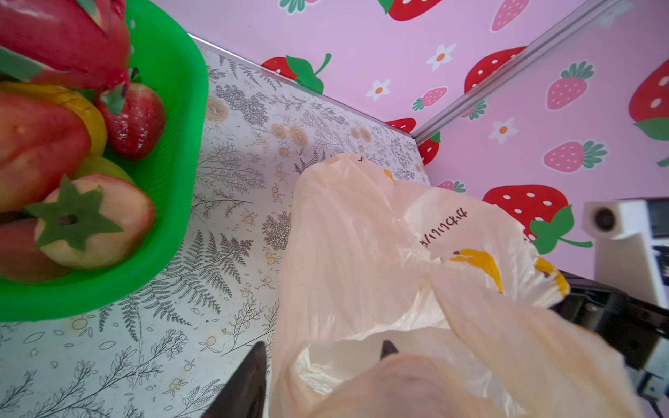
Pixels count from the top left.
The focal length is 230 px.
If a spotlight crossed the photo starting at the left edge, would it light the green basket at [168, 60] before or after lighting the centre? Answer: before
Which way, left or right, would I slide the gripper in a photo edit to move it toward the pink dragon fruit at [63, 39]? Answer: left
